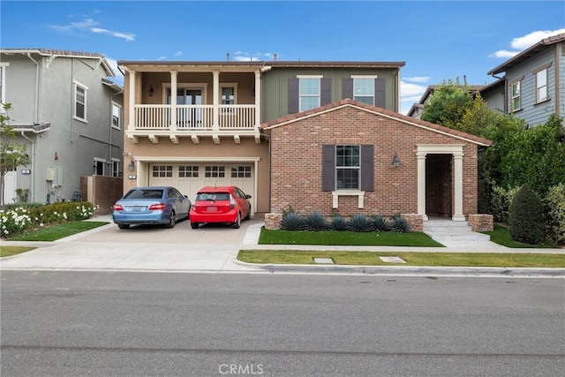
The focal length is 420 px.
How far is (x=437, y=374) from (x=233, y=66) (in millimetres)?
16304

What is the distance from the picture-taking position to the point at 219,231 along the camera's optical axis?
14688 millimetres

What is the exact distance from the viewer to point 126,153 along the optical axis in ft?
62.4

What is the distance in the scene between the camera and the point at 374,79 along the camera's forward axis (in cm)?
1898

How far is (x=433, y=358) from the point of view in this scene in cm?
433

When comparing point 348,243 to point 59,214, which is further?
point 59,214

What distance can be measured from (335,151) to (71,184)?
13.3 metres

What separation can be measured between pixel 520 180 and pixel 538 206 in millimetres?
2633

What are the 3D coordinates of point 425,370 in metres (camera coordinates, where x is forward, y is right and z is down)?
(4.03, 1.38, 1.75)

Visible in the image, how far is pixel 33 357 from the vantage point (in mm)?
4242

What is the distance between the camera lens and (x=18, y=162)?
1507cm

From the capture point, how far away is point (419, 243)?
12.6m

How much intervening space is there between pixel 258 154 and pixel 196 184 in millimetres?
3412

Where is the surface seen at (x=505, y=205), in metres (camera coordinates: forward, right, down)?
(15.77, 8.41, 0.63)

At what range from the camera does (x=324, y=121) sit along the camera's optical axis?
15352mm

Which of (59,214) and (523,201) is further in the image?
(59,214)

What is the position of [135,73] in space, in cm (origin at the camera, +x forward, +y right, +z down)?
(1886, -663, -518)

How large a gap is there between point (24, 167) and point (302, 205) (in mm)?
11897

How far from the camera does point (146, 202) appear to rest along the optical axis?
14477mm

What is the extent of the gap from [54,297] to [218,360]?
3.81 meters

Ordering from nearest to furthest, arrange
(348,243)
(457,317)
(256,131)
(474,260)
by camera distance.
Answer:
(457,317)
(474,260)
(348,243)
(256,131)

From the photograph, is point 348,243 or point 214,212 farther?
point 214,212

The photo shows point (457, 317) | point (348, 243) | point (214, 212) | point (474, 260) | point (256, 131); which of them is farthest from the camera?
point (256, 131)
